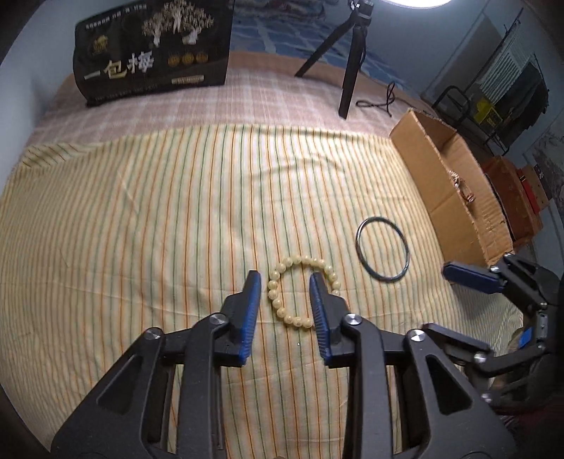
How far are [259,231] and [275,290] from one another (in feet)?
0.17

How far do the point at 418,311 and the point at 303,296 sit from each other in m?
0.13

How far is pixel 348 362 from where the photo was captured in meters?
0.06

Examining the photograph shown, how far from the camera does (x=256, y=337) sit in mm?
142

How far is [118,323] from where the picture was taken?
0.12 meters

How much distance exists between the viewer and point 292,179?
0.21 meters

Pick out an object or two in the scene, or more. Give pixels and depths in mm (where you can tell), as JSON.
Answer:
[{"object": "cloth", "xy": [141, 230], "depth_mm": 151}, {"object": "bead bracelet", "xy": [300, 293]}, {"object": "cardboard box", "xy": [441, 184], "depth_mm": 218}, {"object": "thin bangle", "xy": [383, 249]}]

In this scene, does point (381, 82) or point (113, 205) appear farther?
point (381, 82)

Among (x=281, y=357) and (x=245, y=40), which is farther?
(x=245, y=40)

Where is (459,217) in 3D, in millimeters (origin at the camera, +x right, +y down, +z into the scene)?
(209, -7, 194)

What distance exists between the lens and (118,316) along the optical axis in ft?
0.38

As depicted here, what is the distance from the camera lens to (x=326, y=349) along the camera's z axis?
2.59 inches

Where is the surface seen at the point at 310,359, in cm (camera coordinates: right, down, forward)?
(2.1, 10.5, 14.3)

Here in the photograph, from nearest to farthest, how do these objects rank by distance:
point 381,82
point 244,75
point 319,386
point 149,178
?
point 319,386
point 149,178
point 244,75
point 381,82

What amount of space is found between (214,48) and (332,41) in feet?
0.61

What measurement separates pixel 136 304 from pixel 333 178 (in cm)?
22.0

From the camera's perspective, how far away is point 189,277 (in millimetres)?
148

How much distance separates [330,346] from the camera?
0.07 metres
